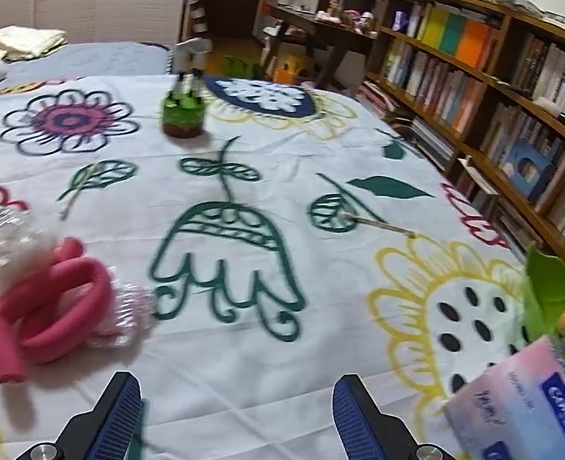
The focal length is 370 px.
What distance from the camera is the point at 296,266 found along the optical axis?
0.816 feet

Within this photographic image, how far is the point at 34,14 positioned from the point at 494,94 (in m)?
3.621

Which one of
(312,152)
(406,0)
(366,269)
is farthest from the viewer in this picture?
(406,0)

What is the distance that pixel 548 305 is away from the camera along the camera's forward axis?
29.3 centimetres

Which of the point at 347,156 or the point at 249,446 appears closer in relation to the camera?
the point at 249,446

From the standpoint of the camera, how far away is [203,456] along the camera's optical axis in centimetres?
14.0

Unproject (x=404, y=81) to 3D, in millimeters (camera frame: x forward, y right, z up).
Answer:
(1563, 567, 687)

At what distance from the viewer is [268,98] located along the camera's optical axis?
47.6 cm

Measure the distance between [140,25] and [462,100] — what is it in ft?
9.623

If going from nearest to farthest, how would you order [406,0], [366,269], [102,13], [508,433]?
[508,433] < [366,269] < [406,0] < [102,13]

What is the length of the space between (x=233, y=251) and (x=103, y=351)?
0.107 metres

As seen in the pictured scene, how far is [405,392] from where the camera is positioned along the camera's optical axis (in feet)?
0.639

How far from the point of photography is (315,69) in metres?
2.615

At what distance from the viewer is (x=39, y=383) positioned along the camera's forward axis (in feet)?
0.456

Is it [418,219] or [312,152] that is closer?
[418,219]

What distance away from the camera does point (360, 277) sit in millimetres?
259

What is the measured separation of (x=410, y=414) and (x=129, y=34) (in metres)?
3.671

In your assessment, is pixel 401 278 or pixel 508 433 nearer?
pixel 508 433

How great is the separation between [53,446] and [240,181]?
0.859 feet

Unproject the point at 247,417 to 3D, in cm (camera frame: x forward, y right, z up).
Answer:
(16.0, -1.5, -8.8)

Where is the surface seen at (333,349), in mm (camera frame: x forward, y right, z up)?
(205, 30, -67)

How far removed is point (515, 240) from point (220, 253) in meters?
1.053

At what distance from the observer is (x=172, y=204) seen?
0.263 m
